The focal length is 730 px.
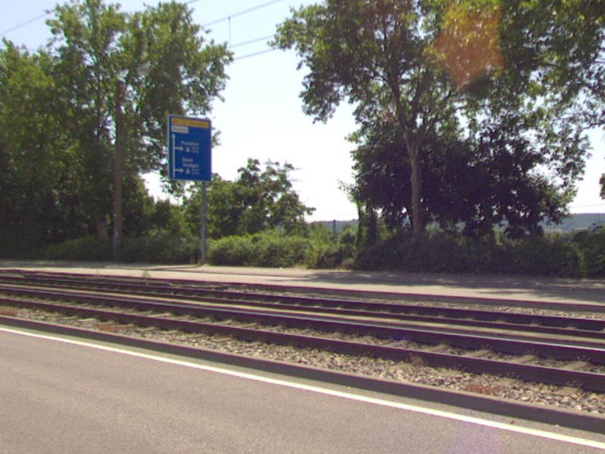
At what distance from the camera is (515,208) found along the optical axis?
29864 mm

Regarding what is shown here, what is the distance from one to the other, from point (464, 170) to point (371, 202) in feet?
20.9

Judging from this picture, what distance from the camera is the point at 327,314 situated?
1367 centimetres

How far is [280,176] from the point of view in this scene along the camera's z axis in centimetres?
5039

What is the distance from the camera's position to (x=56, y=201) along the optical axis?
55186mm

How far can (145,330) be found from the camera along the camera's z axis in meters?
12.3

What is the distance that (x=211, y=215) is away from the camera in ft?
171

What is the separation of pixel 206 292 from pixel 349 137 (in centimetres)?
1878

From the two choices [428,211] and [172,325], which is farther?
[428,211]

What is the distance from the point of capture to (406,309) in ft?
46.5

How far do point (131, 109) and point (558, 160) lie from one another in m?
30.6

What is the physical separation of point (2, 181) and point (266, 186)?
844 inches

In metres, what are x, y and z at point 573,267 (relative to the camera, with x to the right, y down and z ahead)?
(9.47, 1.37, 24.69)

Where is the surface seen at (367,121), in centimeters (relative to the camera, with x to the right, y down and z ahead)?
(324, -502, 3580)

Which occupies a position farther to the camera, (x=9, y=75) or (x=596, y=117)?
(x=9, y=75)

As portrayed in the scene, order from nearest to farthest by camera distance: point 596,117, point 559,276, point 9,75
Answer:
point 559,276
point 596,117
point 9,75

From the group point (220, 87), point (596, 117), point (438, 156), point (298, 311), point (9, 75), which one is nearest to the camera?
point (298, 311)

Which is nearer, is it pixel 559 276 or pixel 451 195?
pixel 559 276

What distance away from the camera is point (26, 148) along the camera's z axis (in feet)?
153

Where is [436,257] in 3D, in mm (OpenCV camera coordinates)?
(5521, 1210, 29540)

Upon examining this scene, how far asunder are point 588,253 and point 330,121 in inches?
547

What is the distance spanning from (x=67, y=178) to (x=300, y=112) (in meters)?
35.6

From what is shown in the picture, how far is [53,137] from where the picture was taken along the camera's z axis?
169 ft
